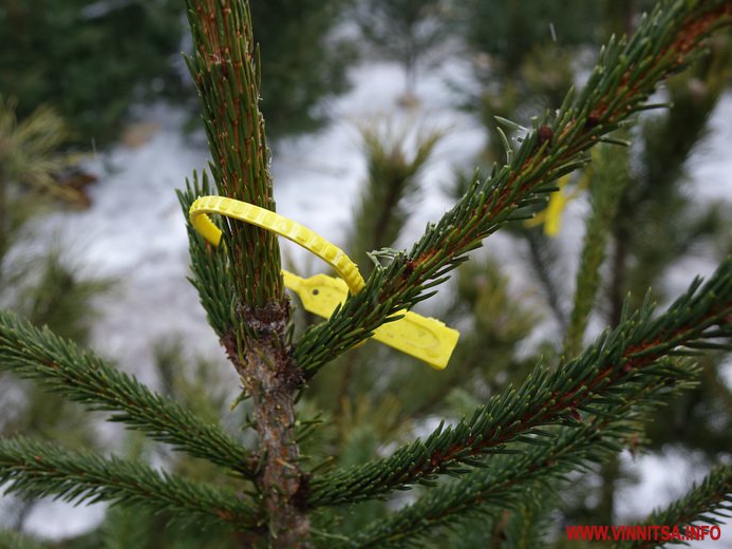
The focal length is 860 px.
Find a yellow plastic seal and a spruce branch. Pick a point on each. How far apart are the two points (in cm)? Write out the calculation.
Yellow plastic seal: pixel (331, 287), depth ≈ 34.7 cm
Spruce branch: pixel (527, 467), depth ≈ 33.7 cm
Difference in the image plane ≈ 10.4 cm
Depth difference = 34.7 - 33.7 = 1.0 cm
Straight-line distance = √(difference in the image plane² + depth difference²) = √(10.4² + 1.0²) = 10.4 cm
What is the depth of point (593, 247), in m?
0.458
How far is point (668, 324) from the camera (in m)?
0.255
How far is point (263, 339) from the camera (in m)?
0.322
